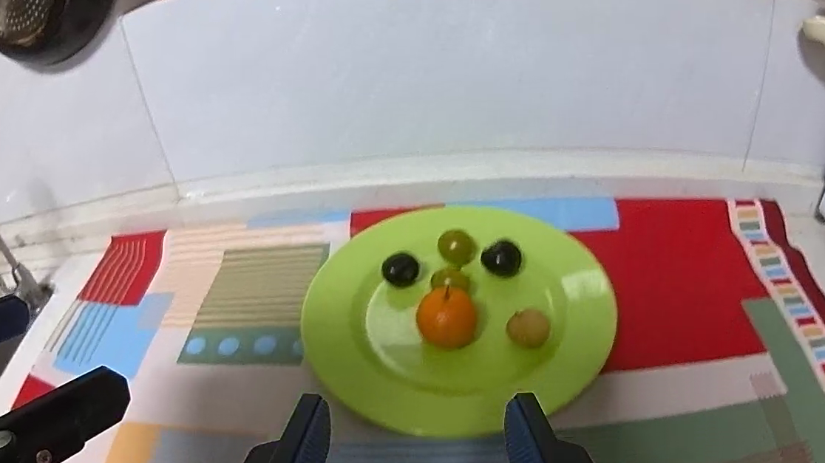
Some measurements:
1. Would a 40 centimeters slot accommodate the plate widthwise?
yes
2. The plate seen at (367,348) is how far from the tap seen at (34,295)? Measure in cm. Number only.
42.9
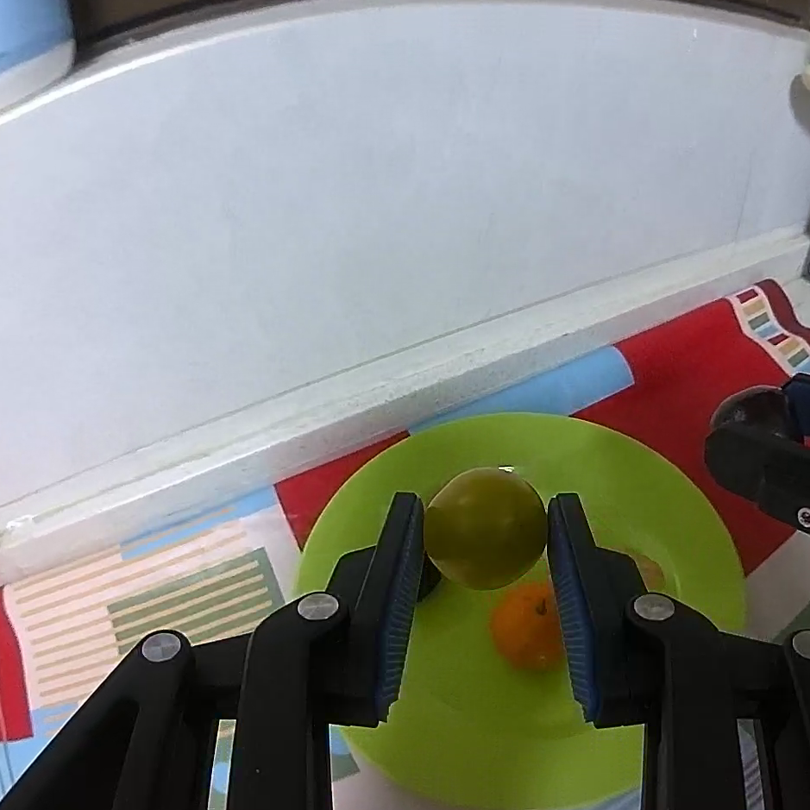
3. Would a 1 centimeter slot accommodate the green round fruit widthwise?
no
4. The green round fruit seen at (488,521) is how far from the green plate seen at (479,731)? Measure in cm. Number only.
14.5
